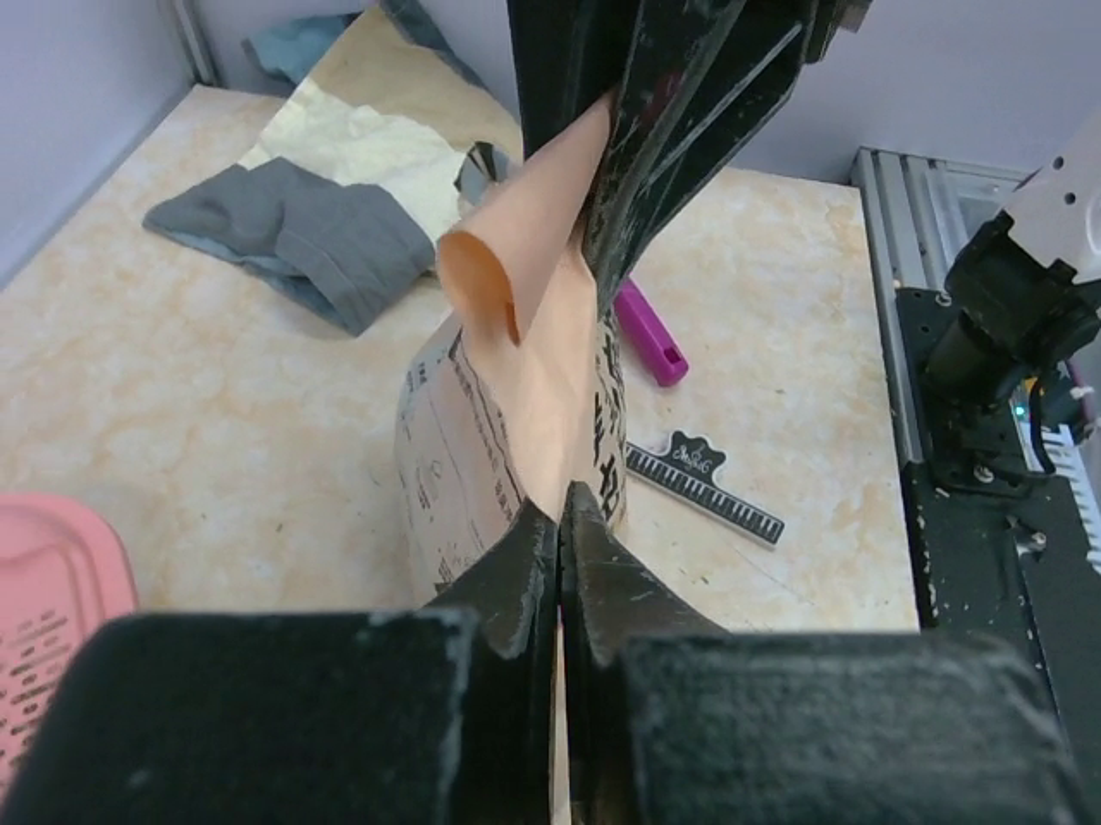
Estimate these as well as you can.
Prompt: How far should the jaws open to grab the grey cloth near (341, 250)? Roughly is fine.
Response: 9 cm

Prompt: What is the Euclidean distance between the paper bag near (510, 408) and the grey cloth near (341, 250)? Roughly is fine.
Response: 42 cm

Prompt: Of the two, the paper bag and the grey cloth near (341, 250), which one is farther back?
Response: The grey cloth

